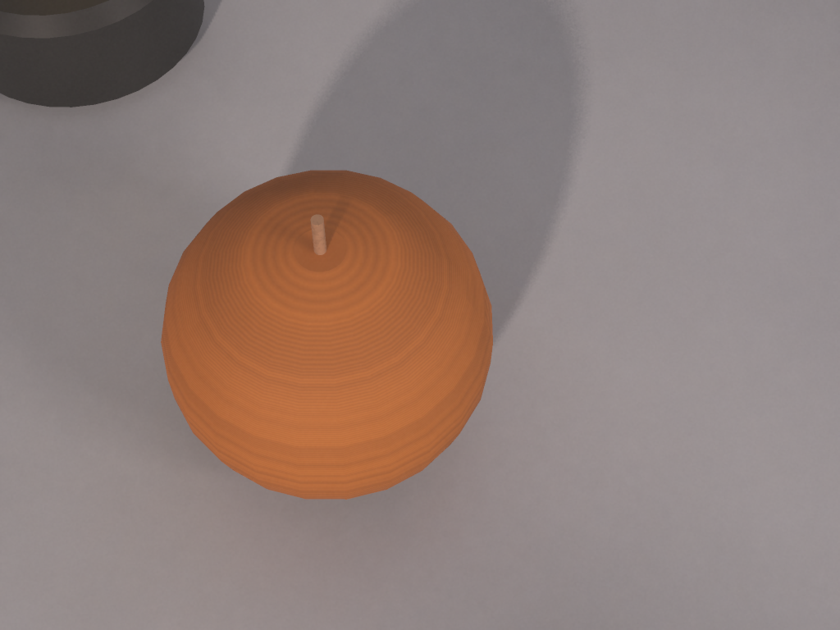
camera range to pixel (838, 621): 272 mm
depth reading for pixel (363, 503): 285 mm
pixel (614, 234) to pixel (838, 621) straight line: 111 mm
